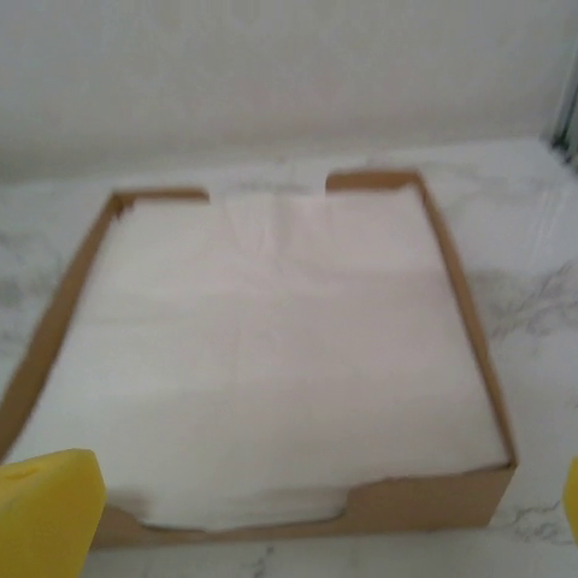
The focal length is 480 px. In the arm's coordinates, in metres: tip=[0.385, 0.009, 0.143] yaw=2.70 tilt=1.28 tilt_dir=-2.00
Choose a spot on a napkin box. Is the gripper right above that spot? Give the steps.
Napkin box: at (271, 361)
Going straight down, the gripper lands: below the image
Error right in the image: about -0.034 m
Error up in the image: about 0.101 m
Image right, in the arm's axes = (cos(yaw), sin(yaw)) = (cos(2.70), sin(2.70)) = (-0.904, 0.427)
Image up, in the arm's axes = (-sin(yaw), cos(yaw)) = (-0.427, -0.904)
Move = error right * image right + error up * image up = -0.034 * (-0.904, 0.427) + 0.101 * (-0.427, -0.904) = (-0.012, -0.106) m
Target = tip + move = (0.385, 0.009) + (-0.012, -0.106) = (0.373, -0.097) m
Length of the move = sqrt((-0.012)^2 + (-0.106)^2) = 0.107 m
Lined up (within 0.02 m)? 0.107 >= 0.02, so no
